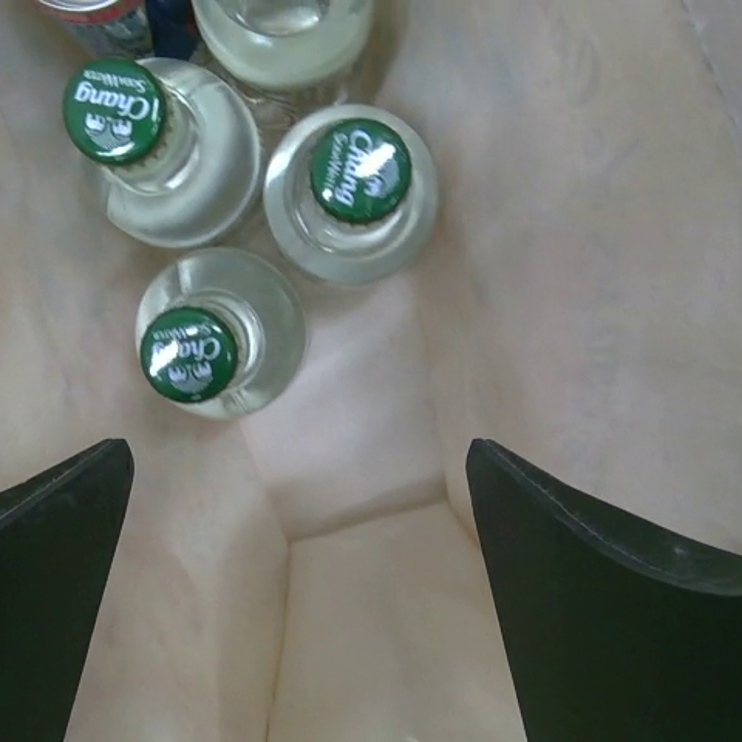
To grasp the green cap seen at <113, 99>, the gripper must open about 2.6 cm.
Seen from the camera, of the green cap seen at <113, 99> and the can seen at <135, 30> the further one is the can.
